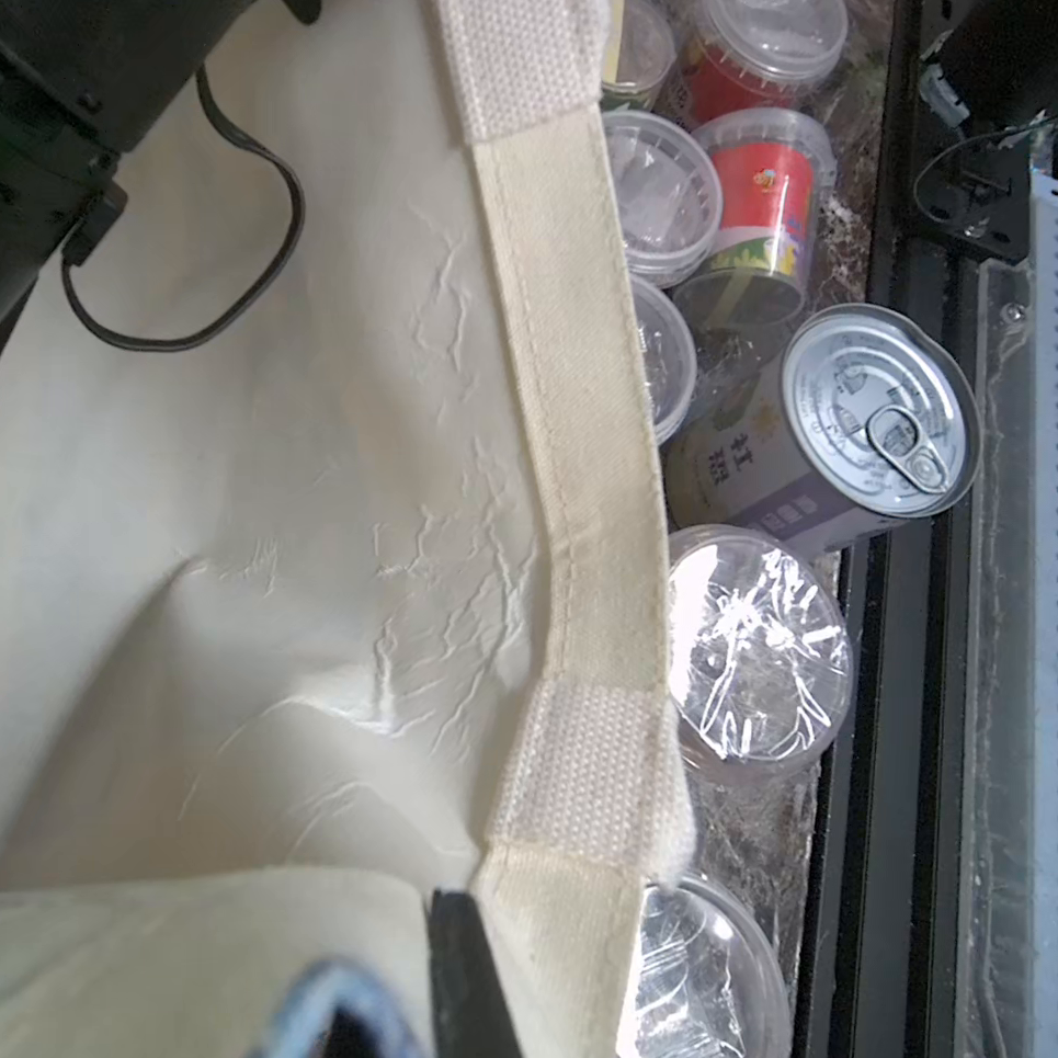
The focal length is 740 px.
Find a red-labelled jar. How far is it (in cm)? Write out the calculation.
Location: (768, 35)
Edge pixels: (695, 25), (836, 65)
Size in the image = sqrt((836 - 695)**2 + (65 - 25)**2) = 147 px
Actual size ~ 6.4 cm
Depth = focal length * actual size / size in the image = 740 * 6.4 / 147 = 32.2 cm
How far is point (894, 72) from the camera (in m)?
0.43
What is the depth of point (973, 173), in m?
0.39
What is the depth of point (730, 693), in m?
0.23
